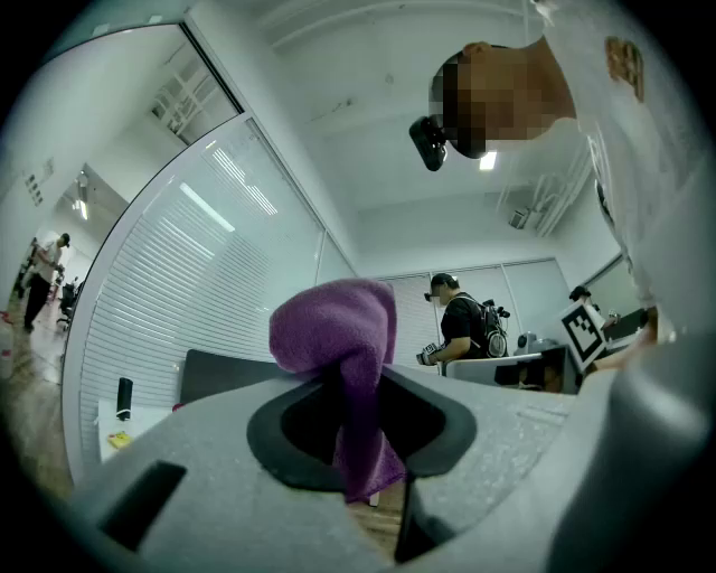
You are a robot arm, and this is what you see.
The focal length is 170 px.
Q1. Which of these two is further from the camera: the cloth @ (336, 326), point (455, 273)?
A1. point (455, 273)

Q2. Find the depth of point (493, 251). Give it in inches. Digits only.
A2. 92.6

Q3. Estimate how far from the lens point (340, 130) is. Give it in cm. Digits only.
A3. 184.2

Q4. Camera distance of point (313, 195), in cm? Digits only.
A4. 160.0

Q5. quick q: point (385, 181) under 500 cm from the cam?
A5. yes

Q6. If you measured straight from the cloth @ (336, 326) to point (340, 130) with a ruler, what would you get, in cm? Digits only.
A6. 277.2

